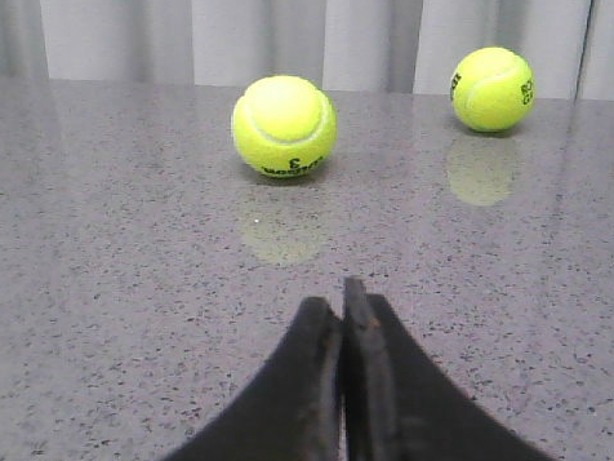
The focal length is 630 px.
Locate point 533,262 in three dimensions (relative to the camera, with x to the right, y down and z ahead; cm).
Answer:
(11.2, 1.6, 30.9)

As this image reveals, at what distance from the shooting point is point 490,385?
230 mm

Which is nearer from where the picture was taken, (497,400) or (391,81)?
(497,400)

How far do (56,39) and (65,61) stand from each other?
2.2 cm

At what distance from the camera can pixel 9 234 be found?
0.339 metres

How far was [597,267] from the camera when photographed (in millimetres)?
305

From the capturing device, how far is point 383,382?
0.285ft

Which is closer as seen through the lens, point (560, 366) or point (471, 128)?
point (560, 366)

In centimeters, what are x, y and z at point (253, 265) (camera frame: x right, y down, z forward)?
(-2.6, 1.7, 30.7)

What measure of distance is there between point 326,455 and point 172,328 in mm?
199

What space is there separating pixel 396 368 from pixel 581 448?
0.144 metres

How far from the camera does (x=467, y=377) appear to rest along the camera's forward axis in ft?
0.765

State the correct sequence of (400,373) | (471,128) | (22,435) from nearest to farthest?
(400,373) < (22,435) < (471,128)

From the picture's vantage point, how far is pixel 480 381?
23.2 cm

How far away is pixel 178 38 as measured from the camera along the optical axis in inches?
24.39

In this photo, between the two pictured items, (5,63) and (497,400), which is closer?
(497,400)

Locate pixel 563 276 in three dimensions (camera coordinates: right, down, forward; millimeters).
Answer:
(122, 22, 298)

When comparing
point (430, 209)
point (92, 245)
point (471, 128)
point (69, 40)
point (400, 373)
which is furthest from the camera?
point (69, 40)

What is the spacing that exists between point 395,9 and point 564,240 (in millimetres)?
340

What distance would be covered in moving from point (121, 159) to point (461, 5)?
341mm

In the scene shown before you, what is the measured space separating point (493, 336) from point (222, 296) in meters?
0.116

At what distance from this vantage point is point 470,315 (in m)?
0.268

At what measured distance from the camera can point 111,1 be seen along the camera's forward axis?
60.5cm
